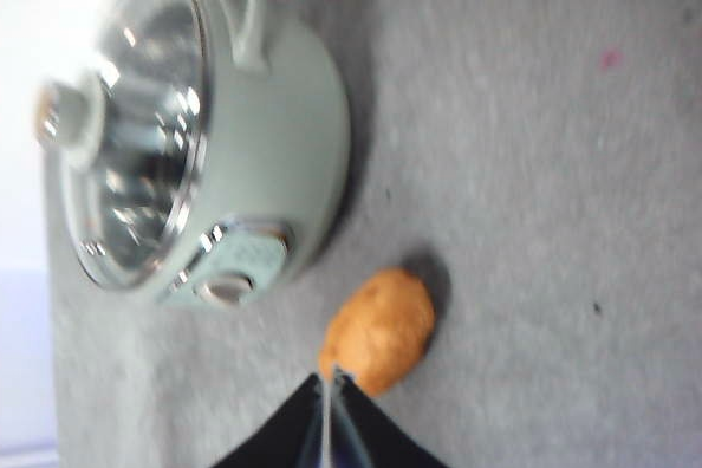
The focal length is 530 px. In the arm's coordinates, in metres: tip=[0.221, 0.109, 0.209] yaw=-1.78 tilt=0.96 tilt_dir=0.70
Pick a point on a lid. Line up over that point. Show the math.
Lid: pixel (99, 136)
Where the gripper would land: (635, 379)
Error right in the image ≈ -0.254 m
Error up in the image ≈ 0.154 m
Image right, in the arm's axes = (cos(yaw), sin(yaw)) = (cos(-1.78), sin(-1.78)) = (-0.208, -0.978)
Image up, in the arm's axes = (-sin(yaw), cos(yaw)) = (0.978, -0.208)
Move = error right × image right + error up × image up = -0.254 × (-0.208, -0.978) + 0.154 × (0.978, -0.208) = (0.203, 0.216) m
Goal = tip + move = (0.221, 0.109) + (0.203, 0.216) = (0.424, 0.325) m
Length of the move = √(0.203² + 0.216²) = 0.296 m
Lined up already (within 0.02 m)? 0.296 ≥ 0.02, so no
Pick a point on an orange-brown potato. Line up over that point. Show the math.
Orange-brown potato: pixel (377, 333)
Where the gripper would land: (635, 379)
Error right in the image ≈ -0.125 m
Error up in the image ≈ 0.025 m
Image right, in the arm's axes = (cos(yaw), sin(yaw)) = (cos(-1.78), sin(-1.78)) = (-0.208, -0.978)
Image up, in the arm's axes = (-sin(yaw), cos(yaw)) = (0.978, -0.208)
Move = error right × image right + error up × image up = -0.125 × (-0.208, -0.978) + 0.025 × (0.978, -0.208) = (0.050, 0.117) m
Goal = tip + move = (0.221, 0.109) + (0.050, 0.117) = (0.271, 0.226) m
Length of the move = √(0.050² + 0.117²) = 0.127 m
Lined up already (within 0.02 m)? 0.127 ≥ 0.02, so no
